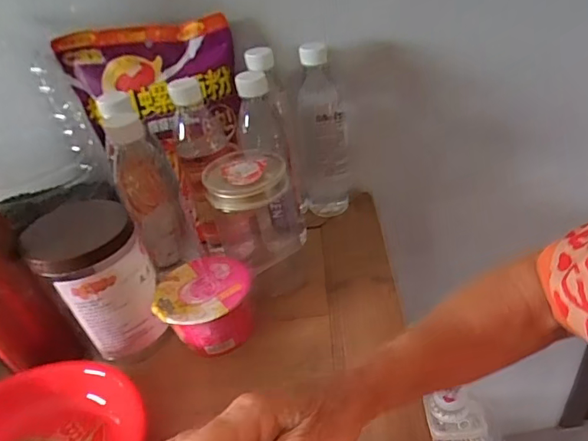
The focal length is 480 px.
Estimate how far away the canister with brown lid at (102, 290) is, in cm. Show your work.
Edge pixels: (59, 205), (146, 349)
Physical span ≈ 16.8 cm
Apparent span = √((146 − 59)² + (349 − 205)²) = 168 px
Depth = focal length × physical span ÷ apparent span = 480 × 16.8 ÷ 168 = 48.0 cm
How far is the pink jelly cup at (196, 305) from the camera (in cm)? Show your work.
Edge pixels: (151, 307), (252, 307)
Physical span ≈ 10.9 cm
Apparent span = 252 − 151 = 101 px
Depth = focal length × physical span ÷ apparent span = 480 × 10.9 ÷ 101 = 51.8 cm
